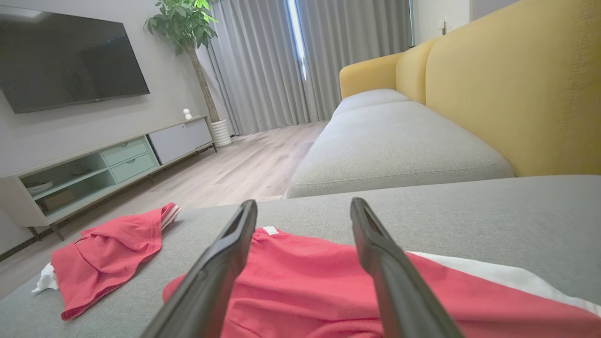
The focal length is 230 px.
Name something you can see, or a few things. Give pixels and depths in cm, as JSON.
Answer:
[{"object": "TV", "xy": [65, 55], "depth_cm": 176.0}, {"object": "low cabinet", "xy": [118, 154], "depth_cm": 189.3}]

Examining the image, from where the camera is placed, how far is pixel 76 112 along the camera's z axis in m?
1.888

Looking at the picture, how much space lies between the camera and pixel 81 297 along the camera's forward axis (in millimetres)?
299

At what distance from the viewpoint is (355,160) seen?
63.3 cm

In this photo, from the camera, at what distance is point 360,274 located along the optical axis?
21.0 cm

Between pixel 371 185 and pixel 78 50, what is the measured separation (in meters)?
2.686

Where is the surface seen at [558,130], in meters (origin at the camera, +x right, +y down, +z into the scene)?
(0.496, -0.110, 0.419)

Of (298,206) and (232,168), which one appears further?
(232,168)

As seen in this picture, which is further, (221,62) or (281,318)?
(221,62)

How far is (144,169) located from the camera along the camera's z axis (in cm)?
211.2

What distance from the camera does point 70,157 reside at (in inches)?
64.52

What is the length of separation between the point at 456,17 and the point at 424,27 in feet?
3.117

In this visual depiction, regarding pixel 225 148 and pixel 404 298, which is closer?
pixel 404 298

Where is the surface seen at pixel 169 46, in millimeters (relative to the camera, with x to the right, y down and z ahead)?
(-1679, -1814, 2895)

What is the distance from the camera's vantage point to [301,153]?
2.126 meters

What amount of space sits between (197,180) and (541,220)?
87.07 inches

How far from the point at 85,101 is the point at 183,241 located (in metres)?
2.377

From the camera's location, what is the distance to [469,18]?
4.352ft
